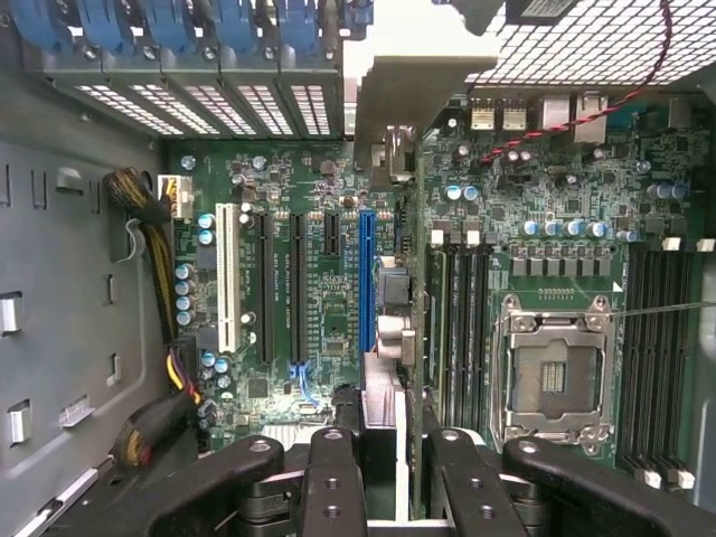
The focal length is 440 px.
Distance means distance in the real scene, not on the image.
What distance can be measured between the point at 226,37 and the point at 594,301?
0.245m

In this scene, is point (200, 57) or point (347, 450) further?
point (200, 57)

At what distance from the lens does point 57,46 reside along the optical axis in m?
0.142

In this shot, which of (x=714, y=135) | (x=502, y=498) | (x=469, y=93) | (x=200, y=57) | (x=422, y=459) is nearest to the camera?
(x=502, y=498)

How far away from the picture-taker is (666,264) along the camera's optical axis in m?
0.262

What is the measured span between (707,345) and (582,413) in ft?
0.286

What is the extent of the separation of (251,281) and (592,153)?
21.4 centimetres

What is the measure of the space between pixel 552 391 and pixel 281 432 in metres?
0.169

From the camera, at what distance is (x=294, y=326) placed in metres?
0.266

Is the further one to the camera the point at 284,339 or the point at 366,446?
the point at 284,339

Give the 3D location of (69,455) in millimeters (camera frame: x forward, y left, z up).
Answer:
(175, 115, -73)

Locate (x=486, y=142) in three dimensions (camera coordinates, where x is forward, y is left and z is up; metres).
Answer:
(0.257, -0.076, 0.077)

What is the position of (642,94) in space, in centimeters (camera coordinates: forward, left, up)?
(23.1, -15.1, 9.5)

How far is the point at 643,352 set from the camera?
0.269 meters

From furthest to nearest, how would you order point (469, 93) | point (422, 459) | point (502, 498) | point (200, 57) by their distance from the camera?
point (469, 93), point (200, 57), point (422, 459), point (502, 498)

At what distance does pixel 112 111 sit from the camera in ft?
0.629

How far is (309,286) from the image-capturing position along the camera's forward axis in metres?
0.265

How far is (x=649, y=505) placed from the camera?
0.080 m

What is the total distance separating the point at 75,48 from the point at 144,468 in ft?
0.572

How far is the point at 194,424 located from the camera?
0.832 ft

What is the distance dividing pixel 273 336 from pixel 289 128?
12.0cm

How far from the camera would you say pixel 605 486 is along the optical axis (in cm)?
8.6
